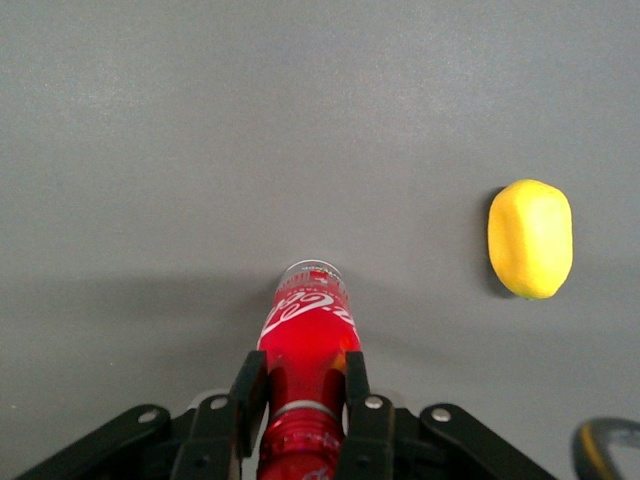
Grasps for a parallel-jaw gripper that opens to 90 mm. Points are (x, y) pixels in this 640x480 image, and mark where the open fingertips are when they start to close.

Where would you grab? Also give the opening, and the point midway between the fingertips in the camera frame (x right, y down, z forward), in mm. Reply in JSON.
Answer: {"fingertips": [[508, 297], [540, 178]], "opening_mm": 90, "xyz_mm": [146, -1, 280]}

